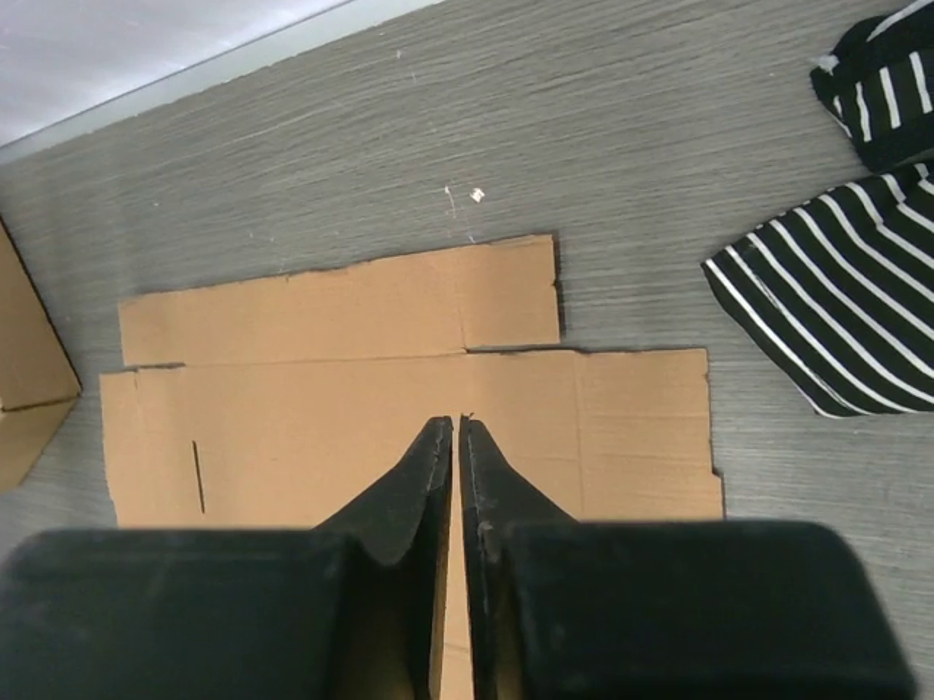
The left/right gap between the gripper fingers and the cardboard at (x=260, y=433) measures 0.14 m left.
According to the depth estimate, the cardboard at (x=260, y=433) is 0.41 m from the camera.
